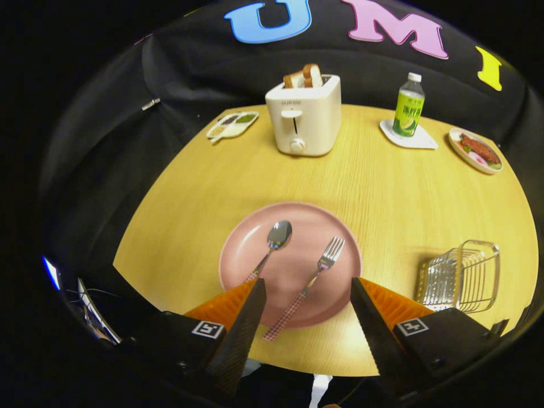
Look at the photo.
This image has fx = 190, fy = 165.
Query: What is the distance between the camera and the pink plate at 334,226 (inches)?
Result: 10.2 in
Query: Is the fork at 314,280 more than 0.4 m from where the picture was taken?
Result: No
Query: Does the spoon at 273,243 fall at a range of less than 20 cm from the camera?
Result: No
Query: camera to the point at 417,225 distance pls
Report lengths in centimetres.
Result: 22.5 cm
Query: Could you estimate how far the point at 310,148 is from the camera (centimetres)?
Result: 35.8 cm
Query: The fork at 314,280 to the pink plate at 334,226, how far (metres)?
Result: 0.094 m
